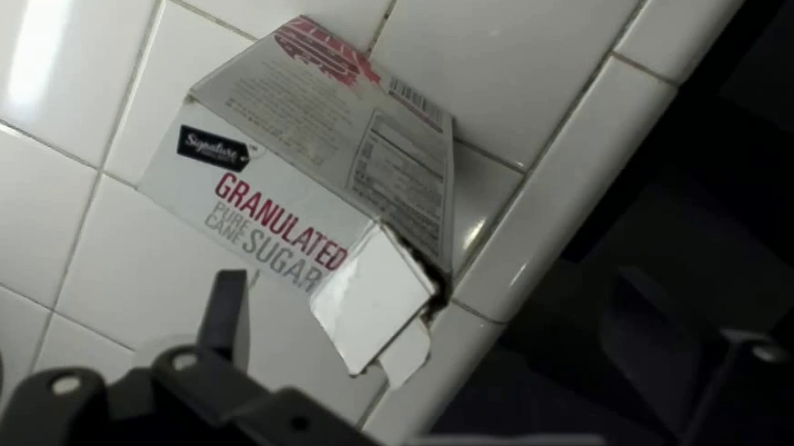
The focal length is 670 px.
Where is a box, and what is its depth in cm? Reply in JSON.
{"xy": [300, 167], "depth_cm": 19.2}
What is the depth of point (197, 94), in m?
0.192
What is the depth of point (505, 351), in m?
1.281
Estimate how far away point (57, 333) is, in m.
0.441
